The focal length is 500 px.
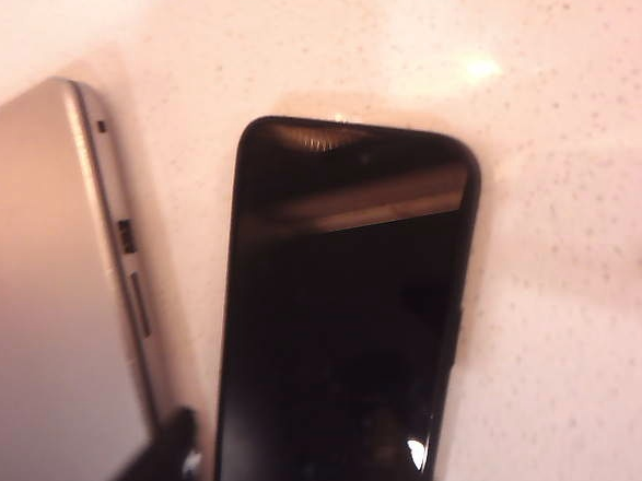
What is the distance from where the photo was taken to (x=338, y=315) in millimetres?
155

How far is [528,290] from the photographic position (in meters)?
0.138

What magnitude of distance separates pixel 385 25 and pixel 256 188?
0.064 meters

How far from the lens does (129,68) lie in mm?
198

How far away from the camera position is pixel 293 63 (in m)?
0.163

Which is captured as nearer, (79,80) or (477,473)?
(477,473)

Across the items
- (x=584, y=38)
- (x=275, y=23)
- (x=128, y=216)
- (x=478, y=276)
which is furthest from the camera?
(x=128, y=216)

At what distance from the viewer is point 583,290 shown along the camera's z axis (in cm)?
13.1

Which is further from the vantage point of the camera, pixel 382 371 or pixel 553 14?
pixel 382 371

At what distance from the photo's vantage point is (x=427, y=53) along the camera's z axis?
0.465 ft

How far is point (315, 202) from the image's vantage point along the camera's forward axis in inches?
6.03

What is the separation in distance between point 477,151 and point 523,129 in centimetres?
1.3

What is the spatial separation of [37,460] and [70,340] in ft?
0.227

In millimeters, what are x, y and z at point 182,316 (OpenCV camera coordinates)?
(-56, 31, 203)

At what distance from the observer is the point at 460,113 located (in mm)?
140

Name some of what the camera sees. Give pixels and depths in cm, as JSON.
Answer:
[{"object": "phone", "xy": [342, 313], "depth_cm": 15.4}]

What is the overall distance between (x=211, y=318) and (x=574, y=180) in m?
0.136

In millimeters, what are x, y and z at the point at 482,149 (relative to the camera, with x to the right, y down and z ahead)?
(45, -26, 138)
